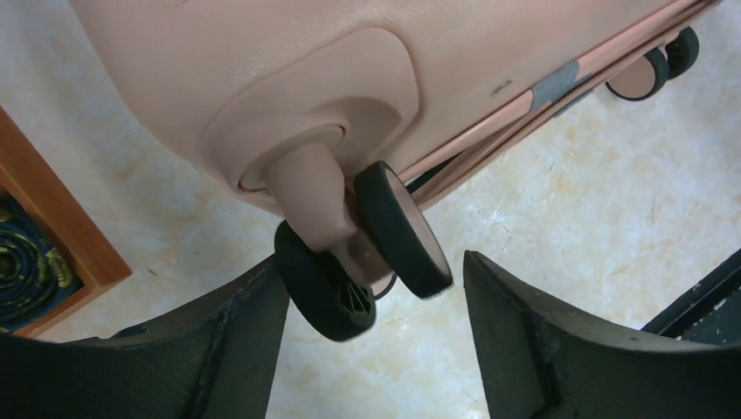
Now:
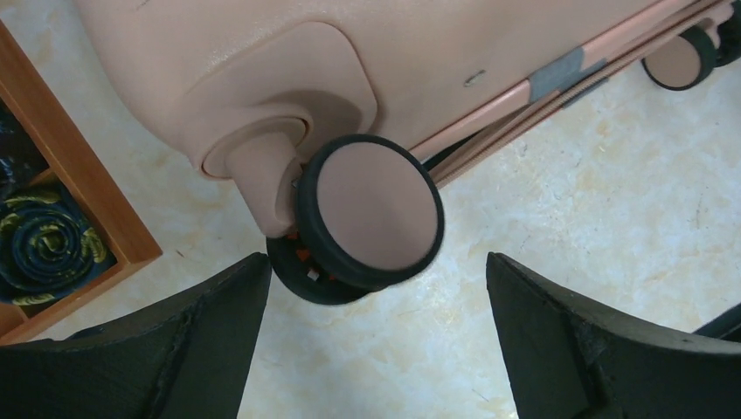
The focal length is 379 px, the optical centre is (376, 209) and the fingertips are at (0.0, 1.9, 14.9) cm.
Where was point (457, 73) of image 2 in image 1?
[490, 83]
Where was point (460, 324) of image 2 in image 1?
[448, 327]
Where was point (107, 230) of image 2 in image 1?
[71, 250]
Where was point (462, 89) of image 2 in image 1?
[488, 98]
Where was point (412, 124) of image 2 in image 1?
[436, 132]
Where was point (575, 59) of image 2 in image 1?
[571, 71]
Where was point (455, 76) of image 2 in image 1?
[488, 86]
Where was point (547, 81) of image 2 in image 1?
[546, 91]
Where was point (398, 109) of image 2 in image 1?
[432, 117]
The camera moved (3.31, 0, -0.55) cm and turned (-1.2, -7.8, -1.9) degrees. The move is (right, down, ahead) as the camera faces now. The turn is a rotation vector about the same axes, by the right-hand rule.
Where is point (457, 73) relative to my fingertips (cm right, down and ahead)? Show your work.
In image 1: (490, 83)
Lens distortion: small
Without the rotation = (490, 83) rotated by (1.2, 7.8, 1.9) degrees = (555, 72)
Disparity in x = 555 - 457 = 98 px
Pixels from centre = 555 - 376 = 179 px
Depth = (focal length * move right - pixels from centre * move ahead) / disparity = (379 * 3.31 - 179 * (-0.55)) / 98 = (1254.49 - (-98.45)) / 98 = 1352.94 / 98 = 13.8 cm
Right of the camera = (x - centre x) * depth / focal length = (457 - 376) * 13.8 / 379 = 2.9 cm
Down from the camera = (y - centre y) * depth / focal length = (73 - 209) * 13.8 / 379 = -5.0 cm
Offset = (right, down, depth) - fingertips = (2.9, -5.0, 13.8) - (0.0, 1.9, 14.9) = (2.9, -6.9, -1.1) cm
Between the fingers? no
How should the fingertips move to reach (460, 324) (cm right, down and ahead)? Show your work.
In image 1: (448, 327)
Lens distortion: small
Without the rotation = (448, 327) rotated by (1.2, 7.8, 1.9) degrees = (499, 326)
Disparity in x = 499 - 460 = 39 px
Pixels from centre = 499 - 376 = 123 px
Depth = (focal length * move right - pixels from centre * move ahead) / disparity = (379 * 3.31 - 123 * (-0.55)) / 39 = (1254.49 - (-67.65)) / 39 = 1322.14 / 39 = 33.9 cm
Right of the camera = (x - centre x) * depth / focal length = (460 - 376) * 33.9 / 379 = 7.5 cm
Down from the camera = (y - centre y) * depth / focal length = (324 - 209) * 33.9 / 379 = 10.3 cm
Offset = (right, down, depth) - fingertips = (7.5, 10.3, 33.9) - (0.0, 1.9, 14.9) = (7.5, 8.4, 19.0) cm
Between the fingers? no
